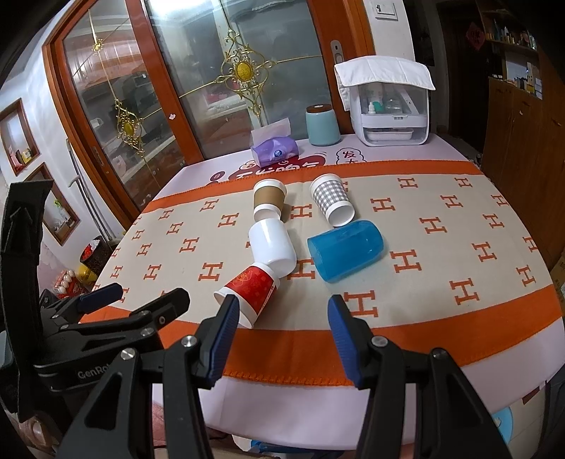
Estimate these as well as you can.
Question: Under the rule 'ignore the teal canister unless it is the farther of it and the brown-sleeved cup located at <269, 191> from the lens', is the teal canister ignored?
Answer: No

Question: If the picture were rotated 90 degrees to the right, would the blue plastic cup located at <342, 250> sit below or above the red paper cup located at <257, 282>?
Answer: Below

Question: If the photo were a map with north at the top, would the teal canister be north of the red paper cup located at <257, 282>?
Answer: Yes

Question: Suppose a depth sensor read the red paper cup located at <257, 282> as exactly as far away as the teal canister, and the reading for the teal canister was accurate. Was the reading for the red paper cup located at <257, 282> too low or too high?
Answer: Too high

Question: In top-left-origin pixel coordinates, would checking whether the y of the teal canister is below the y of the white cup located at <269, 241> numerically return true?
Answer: Yes

